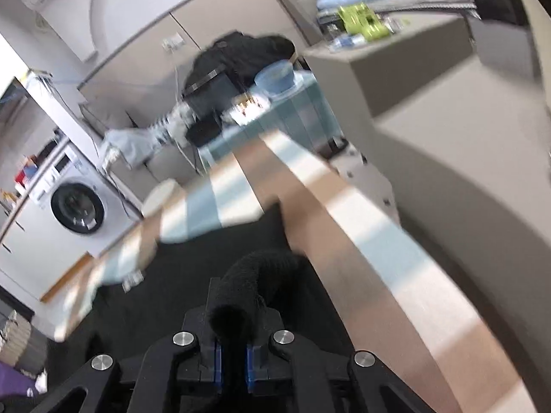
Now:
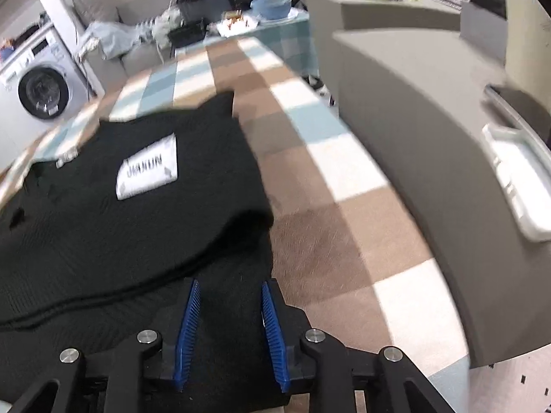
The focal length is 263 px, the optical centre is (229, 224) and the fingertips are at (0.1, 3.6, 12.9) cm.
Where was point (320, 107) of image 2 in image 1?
[390, 229]
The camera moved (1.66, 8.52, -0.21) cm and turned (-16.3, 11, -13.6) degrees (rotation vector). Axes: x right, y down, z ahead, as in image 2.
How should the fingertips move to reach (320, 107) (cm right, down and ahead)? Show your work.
In image 1: (390, 229)
Lens distortion: too large to triangulate
Depth by eye ≈ 22.9 cm
Right of the camera ≈ 9.0 cm
Down from the camera ≈ -11.5 cm
From the fingertips = (right, down, depth) - fingertips = (9.0, -11.5, 22.9) - (0.1, 3.6, 12.9) = (8.9, -15.1, 10.0) cm
Would the fingertips close on that exact spot? no
